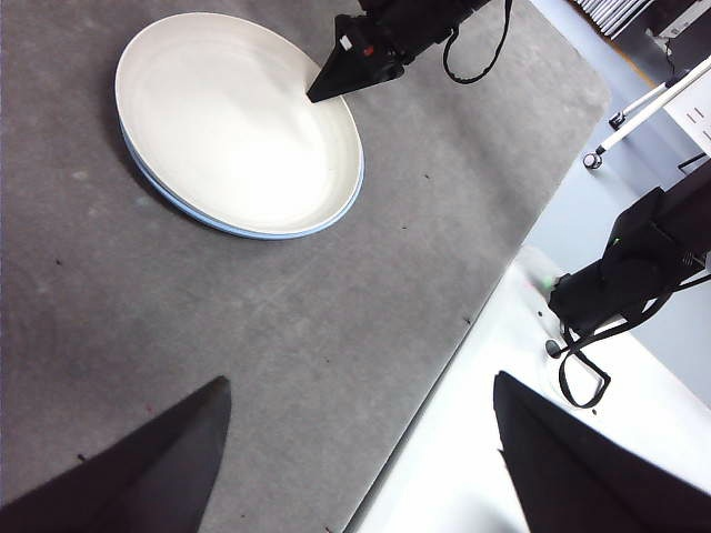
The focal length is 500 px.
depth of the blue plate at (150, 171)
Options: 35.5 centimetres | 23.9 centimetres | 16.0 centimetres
35.5 centimetres
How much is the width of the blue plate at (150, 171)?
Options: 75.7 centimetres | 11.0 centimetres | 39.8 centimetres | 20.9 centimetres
20.9 centimetres
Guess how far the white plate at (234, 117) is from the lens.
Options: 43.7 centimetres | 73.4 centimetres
43.7 centimetres
